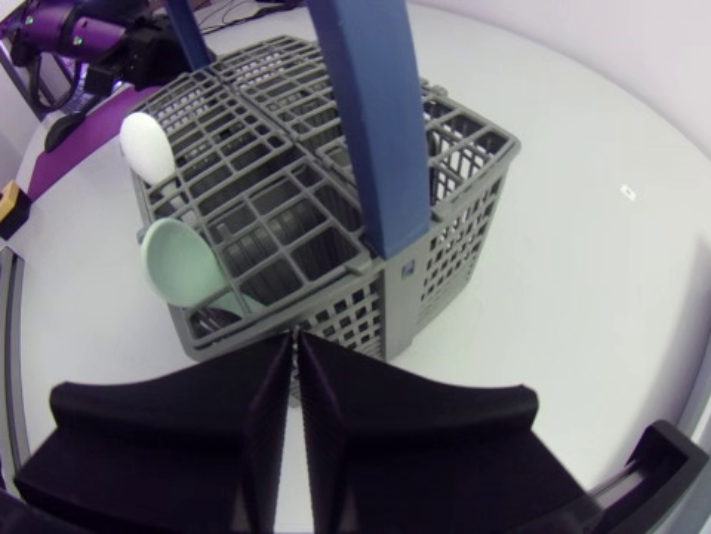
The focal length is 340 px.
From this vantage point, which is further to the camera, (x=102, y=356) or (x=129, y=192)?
(x=129, y=192)

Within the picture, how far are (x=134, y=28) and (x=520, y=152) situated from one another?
35.2cm

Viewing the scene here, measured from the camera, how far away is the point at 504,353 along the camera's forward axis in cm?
19.6

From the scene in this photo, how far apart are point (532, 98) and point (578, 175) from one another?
137 millimetres

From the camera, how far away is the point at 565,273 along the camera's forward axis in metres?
0.218

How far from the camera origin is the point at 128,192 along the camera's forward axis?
330mm

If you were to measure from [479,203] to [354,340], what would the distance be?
0.245 ft

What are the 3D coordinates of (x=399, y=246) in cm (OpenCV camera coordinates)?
(1.4, -0.6, 10.3)

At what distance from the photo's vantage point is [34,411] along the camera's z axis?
186 millimetres

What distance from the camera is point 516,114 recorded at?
32.2cm

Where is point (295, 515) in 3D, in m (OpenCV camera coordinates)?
(-0.027, 0.145, 0.155)

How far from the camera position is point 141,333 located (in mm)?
228

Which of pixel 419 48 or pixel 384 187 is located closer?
pixel 384 187

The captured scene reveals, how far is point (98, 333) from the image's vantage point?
23.1 cm

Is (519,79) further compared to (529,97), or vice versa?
(519,79)

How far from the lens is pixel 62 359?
0.217 metres

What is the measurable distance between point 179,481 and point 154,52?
262 mm

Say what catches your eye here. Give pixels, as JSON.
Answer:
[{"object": "cutlery basket", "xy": [285, 209]}]
